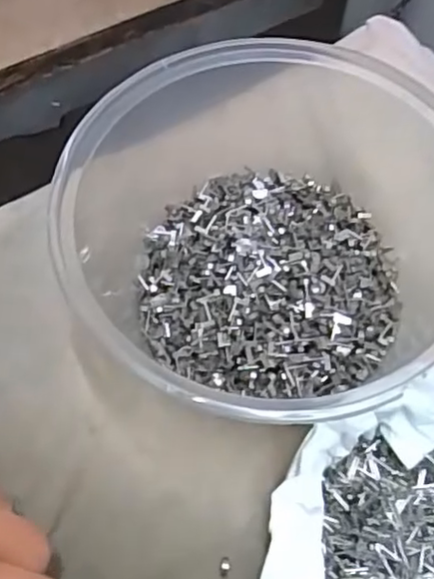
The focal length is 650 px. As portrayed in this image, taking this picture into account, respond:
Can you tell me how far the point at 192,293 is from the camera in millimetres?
258

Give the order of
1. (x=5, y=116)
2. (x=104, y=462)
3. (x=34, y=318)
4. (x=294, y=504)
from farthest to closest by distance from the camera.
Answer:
1. (x=5, y=116)
2. (x=34, y=318)
3. (x=104, y=462)
4. (x=294, y=504)

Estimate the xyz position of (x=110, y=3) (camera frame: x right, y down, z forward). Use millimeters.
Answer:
(-51, -137, 311)

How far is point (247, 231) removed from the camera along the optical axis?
0.844 ft

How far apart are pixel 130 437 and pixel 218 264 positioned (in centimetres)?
7.4

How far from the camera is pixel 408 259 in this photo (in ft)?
0.835

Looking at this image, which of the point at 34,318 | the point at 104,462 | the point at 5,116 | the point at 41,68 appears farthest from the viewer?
the point at 5,116

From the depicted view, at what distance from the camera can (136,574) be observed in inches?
8.67

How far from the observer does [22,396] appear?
0.246 m

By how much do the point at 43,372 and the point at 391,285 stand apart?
13.9 centimetres

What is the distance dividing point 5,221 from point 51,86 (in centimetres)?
8.8

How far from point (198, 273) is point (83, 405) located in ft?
0.220

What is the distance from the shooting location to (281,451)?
0.240 meters

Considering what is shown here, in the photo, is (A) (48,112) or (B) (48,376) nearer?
(B) (48,376)

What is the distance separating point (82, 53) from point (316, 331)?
17.6 centimetres

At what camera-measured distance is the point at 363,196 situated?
26.7 centimetres

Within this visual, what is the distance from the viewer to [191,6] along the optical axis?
12.56 inches

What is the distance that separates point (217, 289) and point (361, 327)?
56mm

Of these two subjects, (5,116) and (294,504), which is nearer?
(294,504)

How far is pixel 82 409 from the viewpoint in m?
0.245

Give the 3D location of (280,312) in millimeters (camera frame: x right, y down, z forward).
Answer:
(24, 9, 245)

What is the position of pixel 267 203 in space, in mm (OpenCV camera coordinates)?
(21, -35, 266)

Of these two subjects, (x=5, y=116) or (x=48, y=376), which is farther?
(x=5, y=116)
